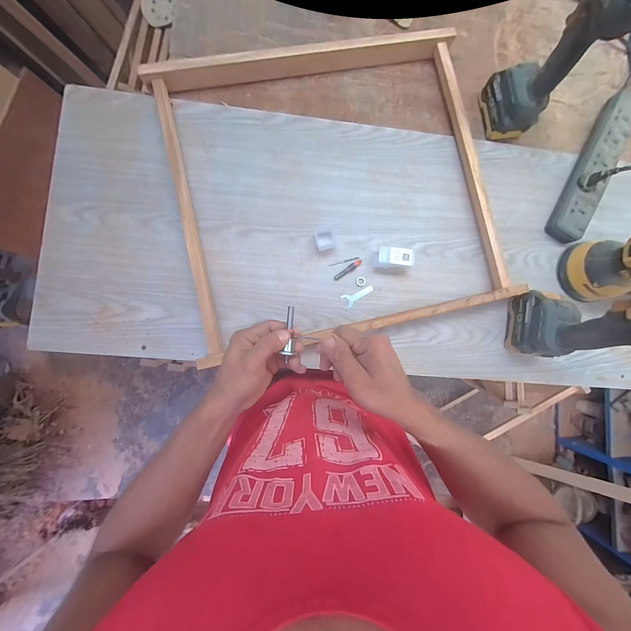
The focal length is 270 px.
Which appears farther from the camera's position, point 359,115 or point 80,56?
point 80,56

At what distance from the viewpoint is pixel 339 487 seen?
9.68 inches

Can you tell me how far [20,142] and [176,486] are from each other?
138.1 centimetres

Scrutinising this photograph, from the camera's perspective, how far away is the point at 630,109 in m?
0.550

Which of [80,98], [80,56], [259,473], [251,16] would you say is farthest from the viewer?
[80,56]

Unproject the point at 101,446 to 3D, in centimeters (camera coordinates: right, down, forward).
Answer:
(-100.8, 61.6, 125.5)

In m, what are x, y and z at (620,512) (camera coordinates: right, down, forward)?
(1.274, 0.822, 1.114)

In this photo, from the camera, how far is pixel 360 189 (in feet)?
1.710

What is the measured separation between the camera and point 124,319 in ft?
1.545

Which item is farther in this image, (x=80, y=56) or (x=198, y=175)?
(x=80, y=56)

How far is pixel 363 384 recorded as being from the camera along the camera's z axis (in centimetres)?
28.1

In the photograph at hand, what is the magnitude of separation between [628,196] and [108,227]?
3.460 ft

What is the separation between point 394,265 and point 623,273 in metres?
0.387

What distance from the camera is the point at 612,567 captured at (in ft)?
3.629

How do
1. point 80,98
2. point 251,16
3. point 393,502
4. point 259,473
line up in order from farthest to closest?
point 251,16, point 80,98, point 259,473, point 393,502

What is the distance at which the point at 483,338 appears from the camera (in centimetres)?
51.4

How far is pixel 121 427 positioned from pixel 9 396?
46.3cm

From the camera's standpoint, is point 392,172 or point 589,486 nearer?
point 392,172

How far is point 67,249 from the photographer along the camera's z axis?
45.7 centimetres

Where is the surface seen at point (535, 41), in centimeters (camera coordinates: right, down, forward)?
(47.9, -59.7, 58.2)

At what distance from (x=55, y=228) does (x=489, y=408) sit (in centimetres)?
175.1

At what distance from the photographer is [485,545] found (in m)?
0.190

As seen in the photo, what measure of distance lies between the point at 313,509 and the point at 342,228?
0.438 metres
